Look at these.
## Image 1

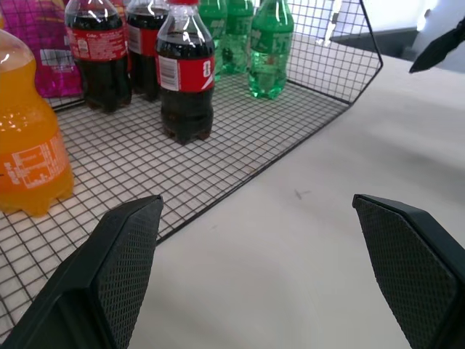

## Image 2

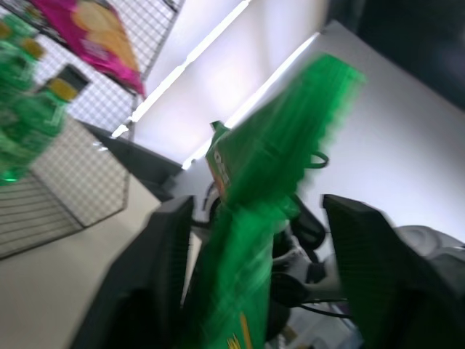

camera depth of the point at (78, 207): 467 millimeters
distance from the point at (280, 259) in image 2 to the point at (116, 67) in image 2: 312 millimeters
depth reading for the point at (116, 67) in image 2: 315 millimeters
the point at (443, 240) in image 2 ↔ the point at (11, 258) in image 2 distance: 468 millimeters
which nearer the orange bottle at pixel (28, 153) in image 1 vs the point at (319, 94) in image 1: the orange bottle at pixel (28, 153) in image 1
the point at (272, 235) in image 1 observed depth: 230 millimeters
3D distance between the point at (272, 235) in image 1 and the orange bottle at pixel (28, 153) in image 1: 190 millimeters
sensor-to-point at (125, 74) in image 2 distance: 333 millimeters
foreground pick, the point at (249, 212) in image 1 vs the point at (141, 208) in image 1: the point at (141, 208) in image 1
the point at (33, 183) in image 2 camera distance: 428 millimeters
